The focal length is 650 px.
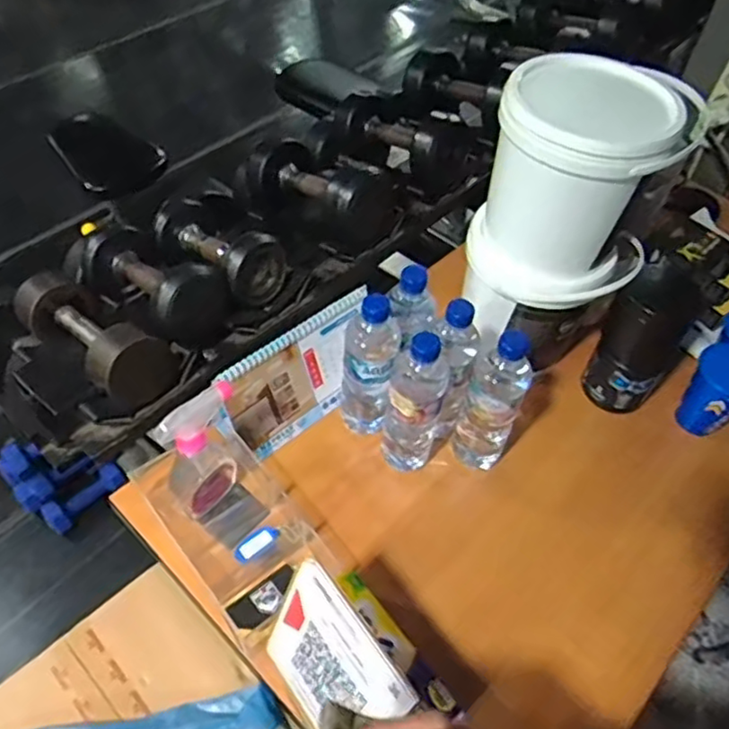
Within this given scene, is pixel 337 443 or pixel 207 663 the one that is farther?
pixel 337 443

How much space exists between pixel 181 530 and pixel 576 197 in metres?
0.593

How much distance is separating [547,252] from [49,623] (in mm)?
1543

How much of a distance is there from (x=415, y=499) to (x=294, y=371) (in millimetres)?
226

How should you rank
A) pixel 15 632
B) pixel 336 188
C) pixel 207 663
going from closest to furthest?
pixel 207 663 < pixel 336 188 < pixel 15 632

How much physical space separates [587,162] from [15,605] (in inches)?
65.60

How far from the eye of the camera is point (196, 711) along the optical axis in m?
0.704

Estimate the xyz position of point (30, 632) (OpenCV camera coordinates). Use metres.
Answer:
(-0.818, 0.656, 1.598)

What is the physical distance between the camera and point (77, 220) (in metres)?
2.071

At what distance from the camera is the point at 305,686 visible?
630 mm

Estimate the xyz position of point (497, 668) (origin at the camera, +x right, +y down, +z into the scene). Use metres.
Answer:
(0.145, 0.330, 0.706)

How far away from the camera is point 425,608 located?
2.461 ft

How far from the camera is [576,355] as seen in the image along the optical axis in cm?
95.4

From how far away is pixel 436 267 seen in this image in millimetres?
1362

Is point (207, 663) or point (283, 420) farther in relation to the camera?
point (283, 420)

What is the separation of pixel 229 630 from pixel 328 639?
19.2 cm

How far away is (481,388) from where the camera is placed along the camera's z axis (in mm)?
733

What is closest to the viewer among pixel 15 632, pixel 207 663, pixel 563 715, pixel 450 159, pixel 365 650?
pixel 365 650

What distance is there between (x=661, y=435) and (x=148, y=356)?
710 mm

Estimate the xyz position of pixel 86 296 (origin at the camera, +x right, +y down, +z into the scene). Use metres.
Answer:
(-0.397, -0.097, 0.929)

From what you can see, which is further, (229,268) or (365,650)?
(229,268)

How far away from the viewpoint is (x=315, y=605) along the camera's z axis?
1.885 feet

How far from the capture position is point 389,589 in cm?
75.9
